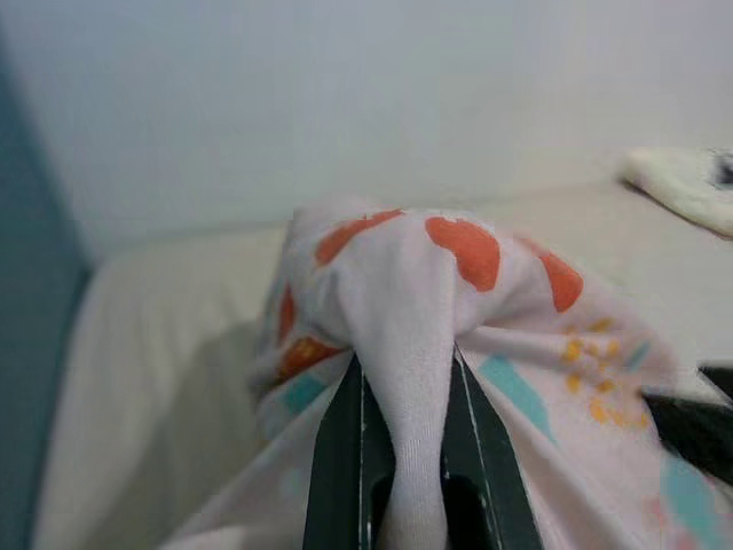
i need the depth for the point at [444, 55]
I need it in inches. 34.6 in
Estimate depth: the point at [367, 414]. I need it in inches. 3.0 in
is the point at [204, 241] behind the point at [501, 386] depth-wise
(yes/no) yes
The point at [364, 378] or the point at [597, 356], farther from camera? the point at [597, 356]
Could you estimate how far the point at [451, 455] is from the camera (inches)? 2.7 in
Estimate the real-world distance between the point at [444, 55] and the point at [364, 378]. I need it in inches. 36.2 in
